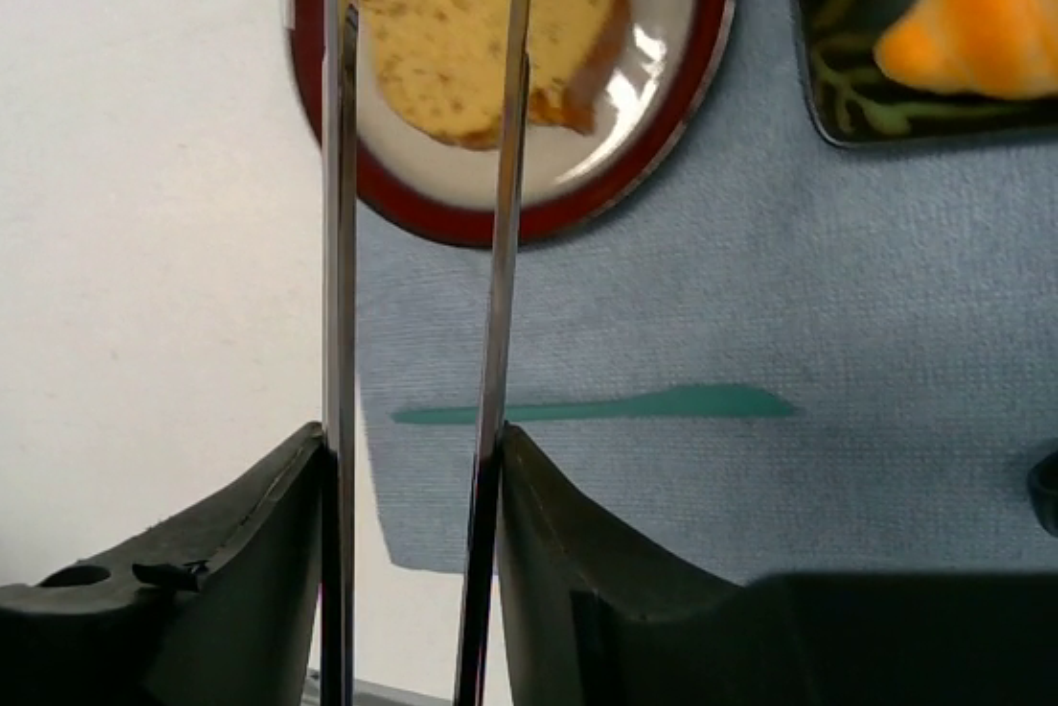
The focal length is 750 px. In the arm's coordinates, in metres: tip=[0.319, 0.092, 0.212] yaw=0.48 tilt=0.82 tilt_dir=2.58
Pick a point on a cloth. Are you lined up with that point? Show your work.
Cloth: pixel (869, 286)
Where the gripper would land if it went straight down: (654, 314)
Error right in the picture ≈ 0.080 m
Error up in the picture ≈ 0.017 m
Picture right, in the arm's axes = (cos(yaw), sin(yaw)) = (cos(0.48), sin(0.48)) = (0.887, 0.462)
Picture up, in the arm's axes = (-sin(yaw), cos(yaw)) = (-0.462, 0.887)
Move = error right × picture right + error up × picture up = 0.080 × (0.887, 0.462) + 0.017 × (-0.462, 0.887) = (0.063, 0.052) m
New position = tip + move = (0.319, 0.092) + (0.063, 0.052) = (0.382, 0.144) m
Distance to move = √(0.063² + 0.052²) = 0.082 m
Lined up (within 0.02 m)? 0.082 ≥ 0.02, so no
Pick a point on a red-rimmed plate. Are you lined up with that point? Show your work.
Red-rimmed plate: pixel (430, 187)
Where the gripper would land if it went straight down: (654, 314)
Error right in the picture ≈ -0.105 m
Error up in the picture ≈ 0.054 m
Picture right, in the arm's axes = (cos(yaw), sin(yaw)) = (cos(0.48), sin(0.48)) = (0.887, 0.462)
Picture up, in the arm's axes = (-sin(yaw), cos(yaw)) = (-0.462, 0.887)
Move = error right × picture right + error up × picture up = -0.105 × (0.887, 0.462) + 0.054 × (-0.462, 0.887) = (-0.118, -0.001) m
New position = tip + move = (0.319, 0.092) + (-0.118, -0.001) = (0.201, 0.091) m
Distance to move = √((-0.118)² + (-0.001)²) = 0.118 m
Lined up (within 0.02 m)? 0.118 ≥ 0.02, so no
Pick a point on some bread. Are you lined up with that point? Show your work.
Bread: pixel (434, 0)
Where the gripper would land if it went straight down: (654, 314)
Error right in the picture ≈ -0.087 m
Error up in the picture ≈ 0.127 m
Picture right, in the arm's axes = (cos(yaw), sin(yaw)) = (cos(0.48), sin(0.48)) = (0.887, 0.462)
Picture up, in the arm's axes = (-sin(yaw), cos(yaw)) = (-0.462, 0.887)
Move = error right × picture right + error up × picture up = -0.087 × (0.887, 0.462) + 0.127 × (-0.462, 0.887) = (-0.136, 0.072) m
New position = tip + move = (0.319, 0.092) + (-0.136, 0.072) = (0.183, 0.164) m
Distance to move = √((-0.136)² + 0.072²) = 0.154 m
Lined up (within 0.02 m)? 0.154 ≥ 0.02, so no
